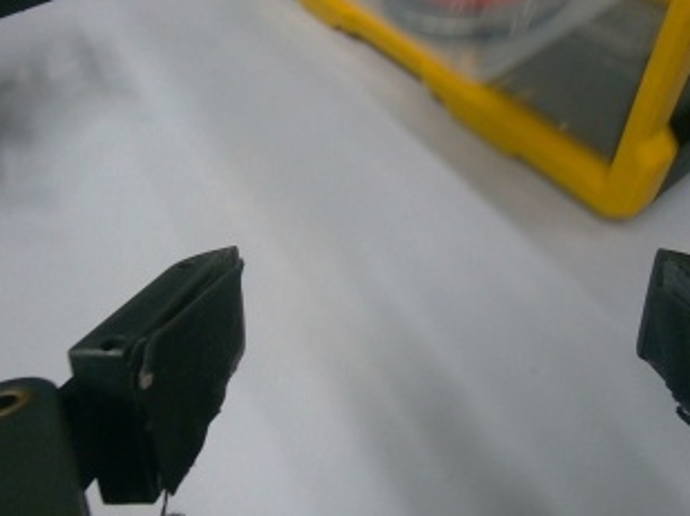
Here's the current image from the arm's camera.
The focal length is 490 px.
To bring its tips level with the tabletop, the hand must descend 103mm.
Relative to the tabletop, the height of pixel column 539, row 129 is 25mm.
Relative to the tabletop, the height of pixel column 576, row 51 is 72mm.
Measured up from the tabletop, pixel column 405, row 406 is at 0mm.
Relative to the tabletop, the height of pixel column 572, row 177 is 19mm.
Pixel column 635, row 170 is 42mm above the tabletop.
